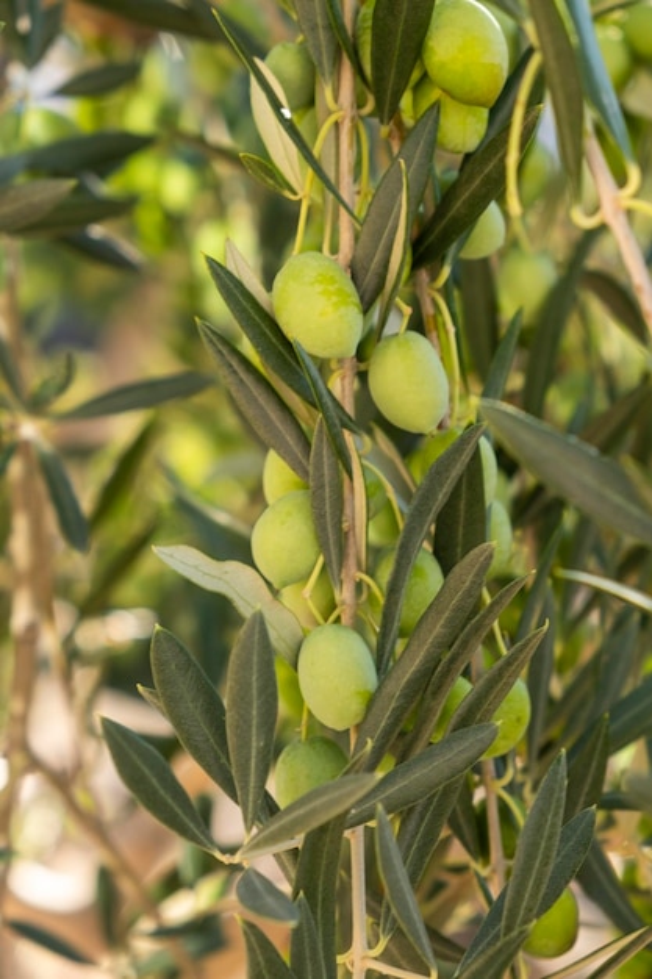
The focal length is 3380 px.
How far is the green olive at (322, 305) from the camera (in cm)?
74.9
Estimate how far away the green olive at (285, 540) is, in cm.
75.9
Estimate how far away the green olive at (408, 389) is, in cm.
75.8
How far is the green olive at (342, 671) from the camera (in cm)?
74.3
